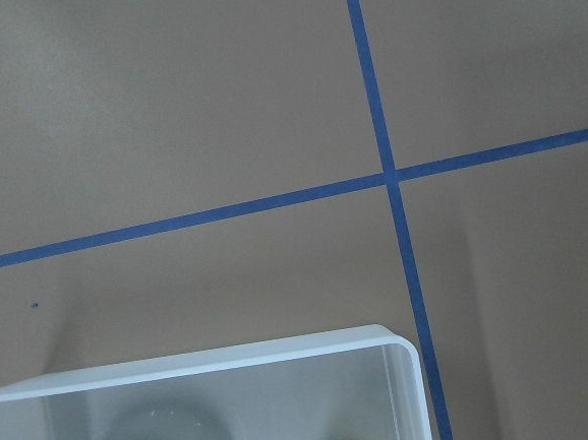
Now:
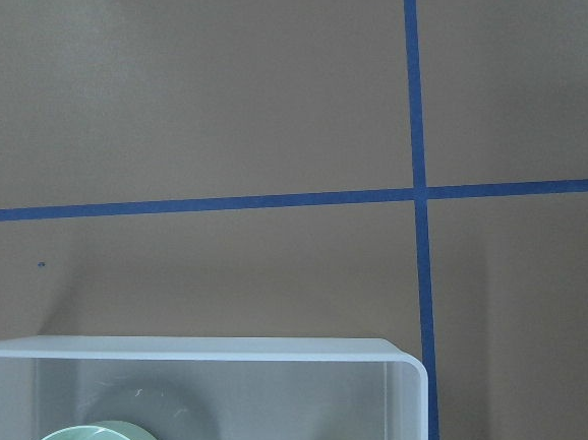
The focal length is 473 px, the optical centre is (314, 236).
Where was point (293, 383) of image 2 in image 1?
[297, 381]
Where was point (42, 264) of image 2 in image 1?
[35, 305]
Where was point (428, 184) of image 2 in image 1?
[397, 166]
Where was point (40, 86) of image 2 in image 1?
[5, 132]
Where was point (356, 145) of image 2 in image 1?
[321, 140]
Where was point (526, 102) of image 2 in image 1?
[480, 71]
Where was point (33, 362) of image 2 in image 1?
[41, 400]
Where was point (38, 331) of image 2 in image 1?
[42, 371]
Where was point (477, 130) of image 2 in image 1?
[436, 106]
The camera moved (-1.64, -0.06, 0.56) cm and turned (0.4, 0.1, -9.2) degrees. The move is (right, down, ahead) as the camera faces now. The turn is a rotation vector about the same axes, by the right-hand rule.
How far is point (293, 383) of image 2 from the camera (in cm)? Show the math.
In image 1: (297, 381)
Lens distortion: small
Without the rotation = (297, 381) rotated by (-0.4, -0.1, 9.2) degrees = (273, 380)
Disparity in x = 273 - 293 = -20 px
Pixels from centre = 273 - 314 = -41 px
Depth = (focal length * move right - pixels from centre * move ahead) / disparity = (473 * (-1.64) - (-41) * 0.56) / (-20) = (-775.72 - (-22.96)) / (-20) = -752.76 / (-20) = 37.6 cm
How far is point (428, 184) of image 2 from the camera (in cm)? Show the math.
In image 1: (397, 166)
Lens distortion: small
Without the rotation = (397, 166) rotated by (-0.4, -0.1, 9.2) degrees = (406, 183)
Disparity in x = 406 - 428 = -22 px
Pixels from centre = 406 - 314 = 92 px
Depth = (focal length * move right - pixels from centre * move ahead) / disparity = (473 * (-1.64) - 92 * 0.56) / (-22) = (-775.72 - 51.52) / (-22) = -827.24 / (-22) = 37.6 cm
